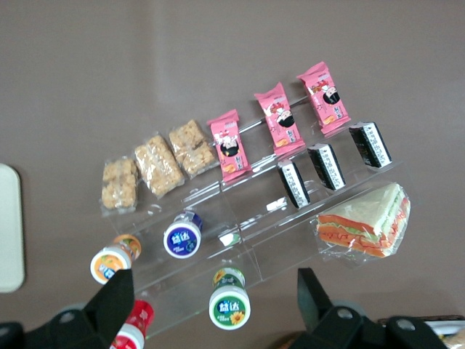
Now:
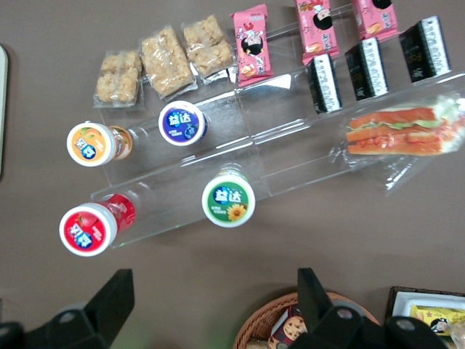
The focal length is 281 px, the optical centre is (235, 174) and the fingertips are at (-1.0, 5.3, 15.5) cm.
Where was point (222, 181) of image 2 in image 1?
[223, 296]
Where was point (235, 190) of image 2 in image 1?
[233, 301]
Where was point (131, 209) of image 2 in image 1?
[151, 310]
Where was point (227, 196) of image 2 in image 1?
[228, 307]
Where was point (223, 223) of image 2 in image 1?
[228, 327]
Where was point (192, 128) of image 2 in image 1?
[191, 243]
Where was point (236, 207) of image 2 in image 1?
[236, 314]
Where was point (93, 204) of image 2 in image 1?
[123, 326]
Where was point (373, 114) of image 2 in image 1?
[333, 217]
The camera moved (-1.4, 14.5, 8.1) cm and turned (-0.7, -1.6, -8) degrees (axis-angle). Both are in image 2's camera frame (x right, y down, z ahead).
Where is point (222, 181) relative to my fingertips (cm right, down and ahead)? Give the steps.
In image 1: (223, 296)
Lens distortion: small
With the camera's turn undone = (223, 296) rotated by (0.7, 1.6, 8) degrees = (214, 289)
Disparity in y = 289 - 181 = 108 px
Pixels from centre = 289 - 174 = 115 px
Depth = (focal length * move down - pixels from centre * move ahead) / disparity = (281 * 14.5 - 115 * 8.1) / 108 = (4074.5 - 931.5) / 108 = 3143 / 108 = 29.1 cm
Right of the camera = (x - centre x) * depth / focal length = (222 - 235) * 29.1 / 281 = -1.3 cm
Down from the camera = (y - centre y) * depth / focal length = (181 - 174) * 29.1 / 281 = 0.7 cm
From the fingertips = (right, down, depth) - fingertips = (-1.3, 0.7, 29.1) - (-1.0, 5.3, 15.5) = (-0.3, -4.6, 13.6) cm
Between the fingers? no
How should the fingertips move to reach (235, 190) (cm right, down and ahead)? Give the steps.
In image 1: (233, 301)
Lens distortion: small
With the camera's turn undone = (233, 301) rotated by (0.7, 1.6, 8) degrees = (223, 296)
Disparity in y = 296 - 190 = 106 px
Pixels from centre = 296 - 174 = 122 px
Depth = (focal length * move down - pixels from centre * move ahead) / disparity = (281 * 14.5 - 122 * 8.1) / 106 = (4074.5 - 988.2) / 106 = 3086.3 / 106 = 29.1 cm
Right of the camera = (x - centre x) * depth / focal length = (235 - 235) * 29.1 / 281 = 0.0 cm
Down from the camera = (y - centre y) * depth / focal length = (190 - 174) * 29.1 / 281 = 1.7 cm
From the fingertips = (right, down, depth) - fingertips = (0.0, 1.7, 29.1) - (-1.0, 5.3, 15.5) = (1.0, -3.6, 13.6) cm
Between the fingers? no
